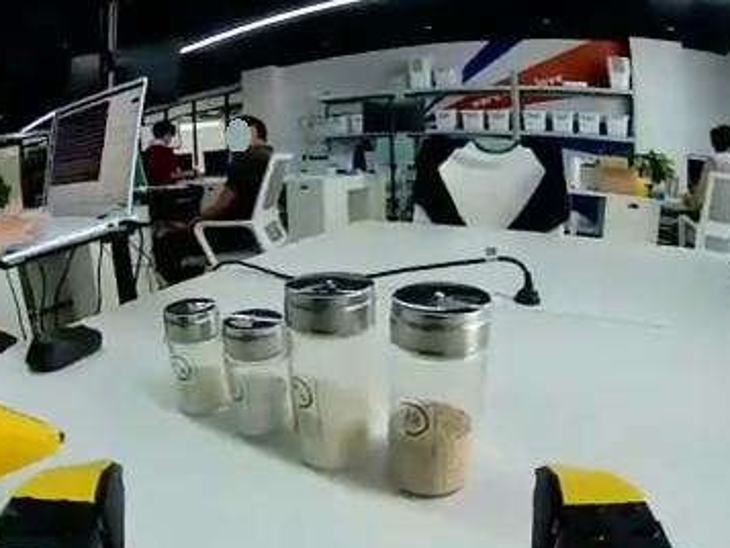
closer to viewer the spot at pixel [68, 475] vs the tan-filled end bottle at [438, 387] = spot at pixel [68, 475]
the spot at pixel [495, 187] z distance from camera (cm) = 124.1
nearer the camera, the spot at pixel [148, 266] or the spot at pixel [618, 121] = spot at pixel [148, 266]
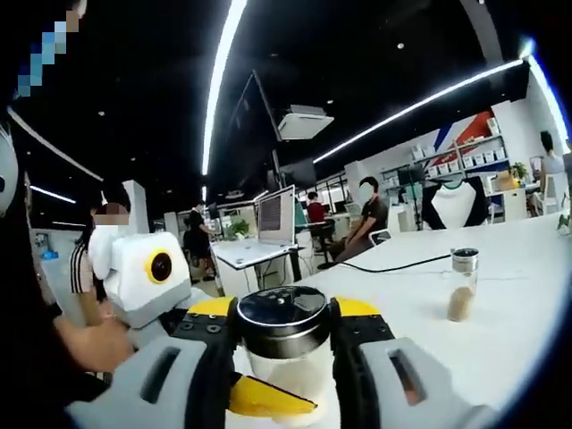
closer to viewer the spot at pixel [281, 332] vs the spot at pixel [333, 281] = spot at pixel [281, 332]
the spot at pixel [180, 272] z distance from camera (cm) = 14.8
nearer the camera, the spot at pixel [413, 280] or the dark cap at [282, 316] = dark cap at [282, 316]
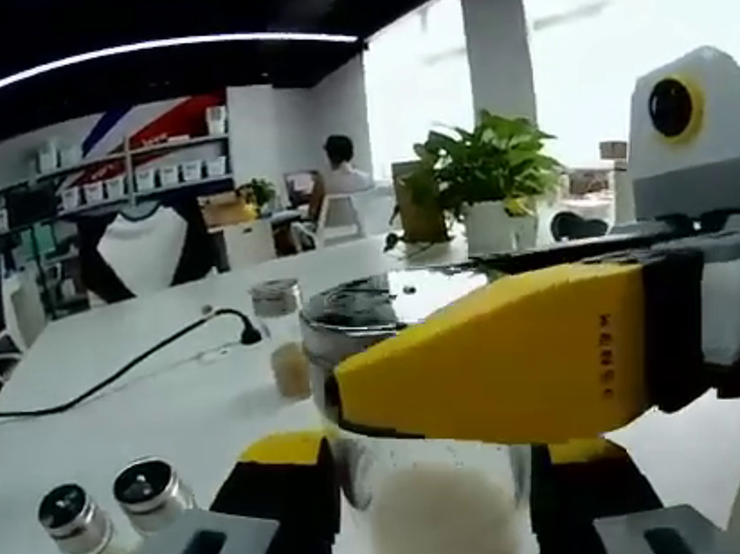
closer to viewer the white worktop at [173, 376] vs the seasoning bottle at [434, 527] = seasoning bottle
the spot at pixel [332, 89] z distance from camera (cm) = 386.5
nearer the camera, the spot at pixel [733, 454] or the spot at pixel [229, 92] = spot at pixel [733, 454]
